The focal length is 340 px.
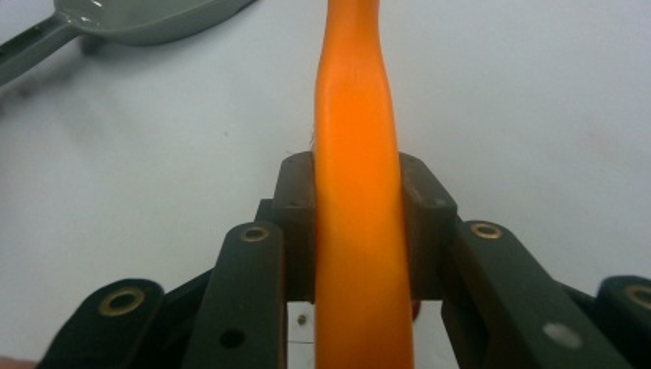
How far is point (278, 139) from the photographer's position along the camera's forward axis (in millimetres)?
236

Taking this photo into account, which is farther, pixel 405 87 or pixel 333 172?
pixel 405 87

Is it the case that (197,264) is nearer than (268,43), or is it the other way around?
(197,264)

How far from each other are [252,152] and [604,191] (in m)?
0.209

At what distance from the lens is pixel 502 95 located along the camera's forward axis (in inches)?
8.85

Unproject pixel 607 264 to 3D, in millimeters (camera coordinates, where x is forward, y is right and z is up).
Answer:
(169, 140, -40)

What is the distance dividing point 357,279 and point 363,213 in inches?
0.54

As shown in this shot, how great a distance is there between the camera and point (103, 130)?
267mm

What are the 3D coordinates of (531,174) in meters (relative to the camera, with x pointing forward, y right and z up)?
(0.197, 0.119, 0.006)

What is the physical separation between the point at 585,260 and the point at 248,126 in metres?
0.216

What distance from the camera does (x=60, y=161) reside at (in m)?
0.258

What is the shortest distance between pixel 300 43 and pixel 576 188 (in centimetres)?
21.6

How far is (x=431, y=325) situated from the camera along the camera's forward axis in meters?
0.169

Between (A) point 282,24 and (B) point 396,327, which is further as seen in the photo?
(A) point 282,24

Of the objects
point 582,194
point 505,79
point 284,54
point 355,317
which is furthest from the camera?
point 284,54

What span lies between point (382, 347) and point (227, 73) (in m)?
0.255

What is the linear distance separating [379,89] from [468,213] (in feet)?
0.452

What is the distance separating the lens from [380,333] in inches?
2.77

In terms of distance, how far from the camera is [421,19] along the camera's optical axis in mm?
269

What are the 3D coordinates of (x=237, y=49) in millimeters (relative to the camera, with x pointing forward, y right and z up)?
(286, -74, 113)

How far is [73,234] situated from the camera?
0.226 m

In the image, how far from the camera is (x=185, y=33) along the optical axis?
0.297 m

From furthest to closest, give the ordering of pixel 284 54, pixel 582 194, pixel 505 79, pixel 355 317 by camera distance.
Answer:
pixel 284 54 > pixel 505 79 > pixel 582 194 > pixel 355 317
